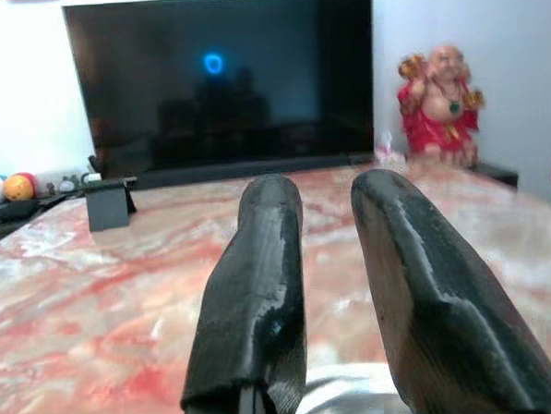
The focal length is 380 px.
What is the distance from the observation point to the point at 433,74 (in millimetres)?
1349

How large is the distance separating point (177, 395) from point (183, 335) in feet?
0.23

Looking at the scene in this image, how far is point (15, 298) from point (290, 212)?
482 millimetres

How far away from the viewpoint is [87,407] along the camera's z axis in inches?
10.59

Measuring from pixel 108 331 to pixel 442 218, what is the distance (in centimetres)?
35.9

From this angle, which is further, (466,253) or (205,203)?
(205,203)

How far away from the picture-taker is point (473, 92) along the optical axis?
1.39 metres

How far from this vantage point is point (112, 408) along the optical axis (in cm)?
26.6

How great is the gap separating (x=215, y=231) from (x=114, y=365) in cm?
28.0

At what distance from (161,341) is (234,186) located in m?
0.52

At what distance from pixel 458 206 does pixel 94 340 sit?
1.706 feet

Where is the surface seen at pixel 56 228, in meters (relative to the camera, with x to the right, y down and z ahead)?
(-0.396, 0.039, 0.667)

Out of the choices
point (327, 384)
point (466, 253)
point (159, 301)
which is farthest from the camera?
point (159, 301)

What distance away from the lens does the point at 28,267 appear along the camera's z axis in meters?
0.51

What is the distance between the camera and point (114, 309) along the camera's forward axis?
0.39 m

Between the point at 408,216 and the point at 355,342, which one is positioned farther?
the point at 355,342

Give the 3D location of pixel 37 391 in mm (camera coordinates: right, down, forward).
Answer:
(-185, 143, 290)

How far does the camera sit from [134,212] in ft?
2.30

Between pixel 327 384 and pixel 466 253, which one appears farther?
pixel 327 384

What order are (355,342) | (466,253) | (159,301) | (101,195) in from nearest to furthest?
(466,253), (355,342), (159,301), (101,195)

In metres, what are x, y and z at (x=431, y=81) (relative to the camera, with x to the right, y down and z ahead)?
(0.589, -0.475, 1.364)

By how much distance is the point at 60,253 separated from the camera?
0.55m

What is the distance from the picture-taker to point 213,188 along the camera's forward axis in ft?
2.72
